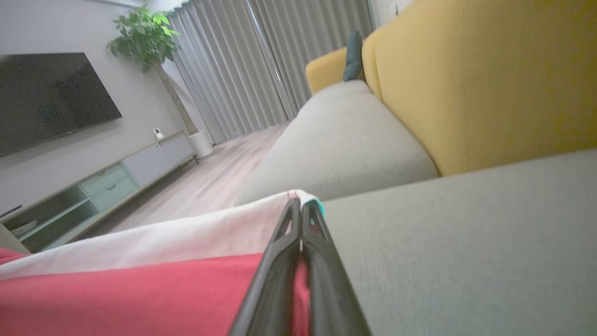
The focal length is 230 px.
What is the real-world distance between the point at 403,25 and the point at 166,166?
2784 mm

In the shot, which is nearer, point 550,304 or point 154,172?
point 550,304

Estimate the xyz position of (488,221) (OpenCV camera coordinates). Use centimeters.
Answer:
(20.8, 3.8, 24.7)

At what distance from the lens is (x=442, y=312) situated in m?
0.183

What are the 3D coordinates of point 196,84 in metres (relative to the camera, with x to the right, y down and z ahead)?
(-1.683, -1.687, 3.749)

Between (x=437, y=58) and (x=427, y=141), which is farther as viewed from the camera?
(x=427, y=141)

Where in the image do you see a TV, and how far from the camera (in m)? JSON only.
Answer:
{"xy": [52, 98], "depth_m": 1.905}

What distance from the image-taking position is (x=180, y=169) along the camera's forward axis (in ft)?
10.808

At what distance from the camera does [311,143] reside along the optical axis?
785mm

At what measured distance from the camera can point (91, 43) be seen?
94.04 inches

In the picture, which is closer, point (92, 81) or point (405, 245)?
point (405, 245)

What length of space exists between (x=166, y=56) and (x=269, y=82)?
1.430 meters

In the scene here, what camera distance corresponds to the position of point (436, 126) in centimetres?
50.6

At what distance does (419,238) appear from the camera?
0.849 feet

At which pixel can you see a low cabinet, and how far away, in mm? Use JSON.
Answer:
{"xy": [93, 191], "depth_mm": 1914}

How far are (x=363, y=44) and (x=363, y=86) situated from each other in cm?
54.0

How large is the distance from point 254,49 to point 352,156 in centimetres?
352.0

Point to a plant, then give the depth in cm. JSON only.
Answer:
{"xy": [145, 37], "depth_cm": 271.3}

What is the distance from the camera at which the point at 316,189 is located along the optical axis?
58.3 centimetres

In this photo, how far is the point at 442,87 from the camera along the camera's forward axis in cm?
43.9
